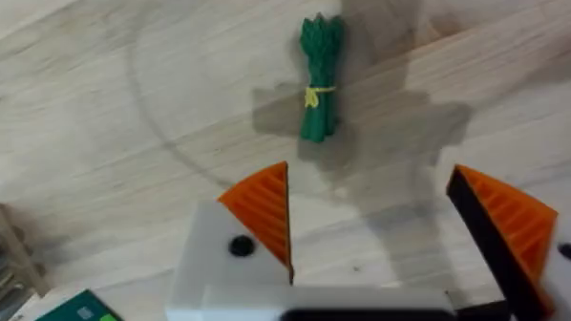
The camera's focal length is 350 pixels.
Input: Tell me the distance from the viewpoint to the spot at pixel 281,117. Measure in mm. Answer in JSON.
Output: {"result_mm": 314}
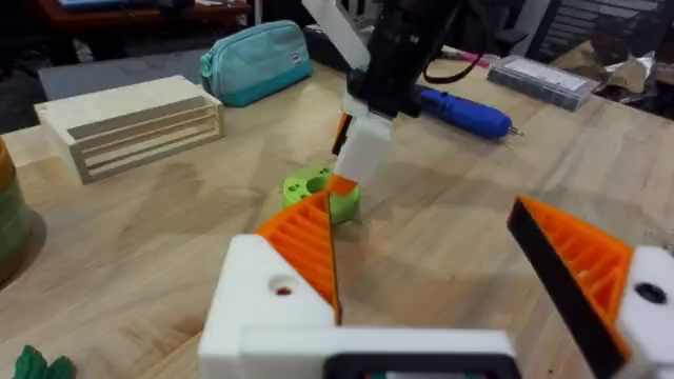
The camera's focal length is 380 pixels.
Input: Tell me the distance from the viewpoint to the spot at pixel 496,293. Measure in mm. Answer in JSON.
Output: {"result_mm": 369}
